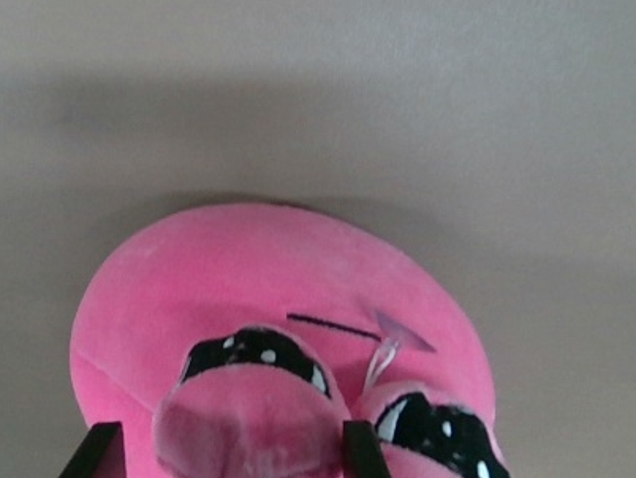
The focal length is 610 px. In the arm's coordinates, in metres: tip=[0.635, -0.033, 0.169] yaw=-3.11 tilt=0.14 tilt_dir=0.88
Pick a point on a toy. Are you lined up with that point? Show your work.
Toy: at (249, 326)
Going straight down, the gripper lands at: (232, 448)
Error right in the image ≈ 0.001 m
Error up in the image ≈ 0.019 m
Image right, in the arm's axes = (cos(yaw), sin(yaw)) = (cos(-3.11), sin(-3.11)) = (-1.000, -0.032)
Image up, in the arm's axes = (-sin(yaw), cos(yaw)) = (0.032, -1.000)
Move = error right * image right + error up * image up = 0.001 * (-1.000, -0.032) + 0.019 * (0.032, -1.000) = (0.000, -0.019) m
Target = tip + move = (0.635, -0.033) + (0.000, -0.019) = (0.635, -0.052) m
Length of the move = sqrt(0.000^2 + (-0.019)^2) = 0.019 m
Lined up (within 0.02 m)? 0.019 < 0.02, so yes
